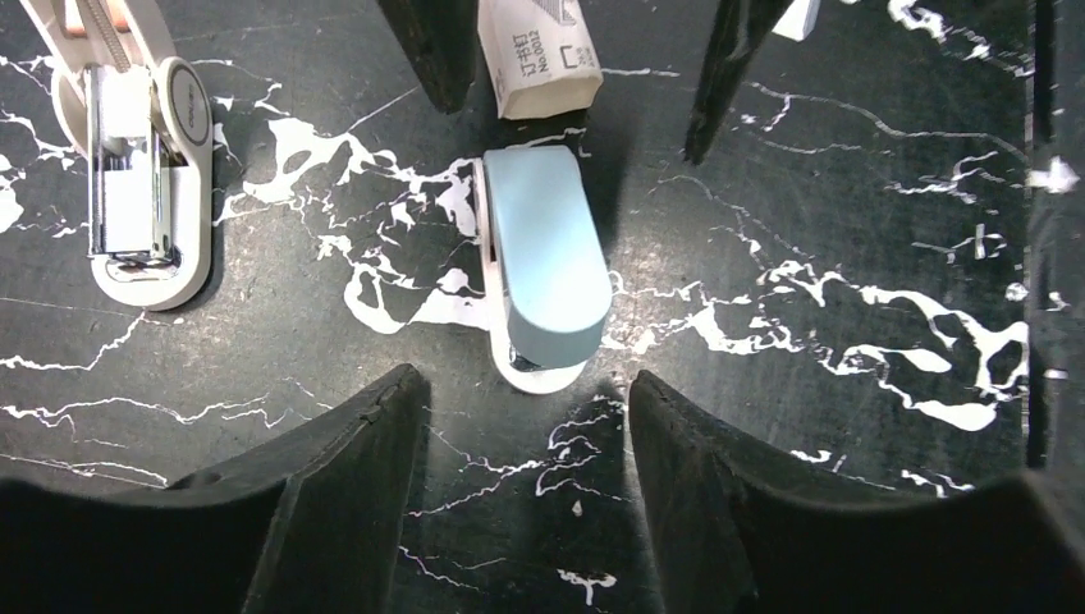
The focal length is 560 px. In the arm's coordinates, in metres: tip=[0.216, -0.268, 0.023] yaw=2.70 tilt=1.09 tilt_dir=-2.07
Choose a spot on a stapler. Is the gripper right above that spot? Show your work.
Stapler: at (129, 96)
Where the gripper would land: (523, 378)
Offset right in the image ≈ -0.105 m
Offset up in the image ≈ 0.070 m
Image right, in the arm's axes = (cos(yaw), sin(yaw)) = (cos(2.70), sin(2.70)) = (-0.904, 0.427)
Image up, in the arm's axes = (-sin(yaw), cos(yaw)) = (-0.427, -0.904)
Move = offset right × image right + offset up × image up = -0.105 × (-0.904, 0.427) + 0.070 × (-0.427, -0.904) = (0.065, -0.108) m
Goal = tip + move = (0.216, -0.268) + (0.065, -0.108) = (0.281, -0.376) m
Length of the move = √(0.065² + (-0.108)²) = 0.126 m
Lined up (within 0.02 m)? 0.126 ≥ 0.02, so no
